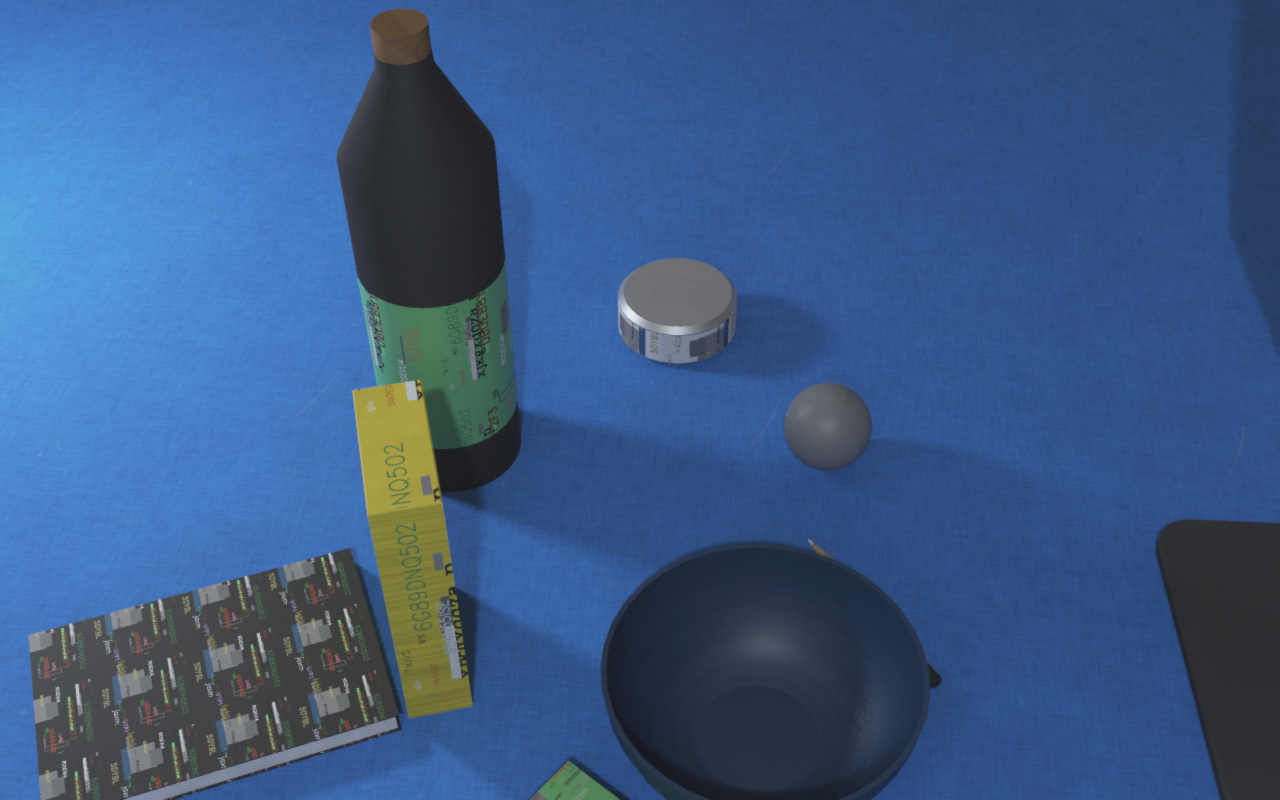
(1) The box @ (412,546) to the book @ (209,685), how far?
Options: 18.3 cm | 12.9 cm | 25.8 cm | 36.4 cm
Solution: 18.3 cm
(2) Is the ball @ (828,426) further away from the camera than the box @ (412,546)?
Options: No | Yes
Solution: Yes
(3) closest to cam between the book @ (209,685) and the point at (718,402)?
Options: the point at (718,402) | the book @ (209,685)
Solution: the book @ (209,685)
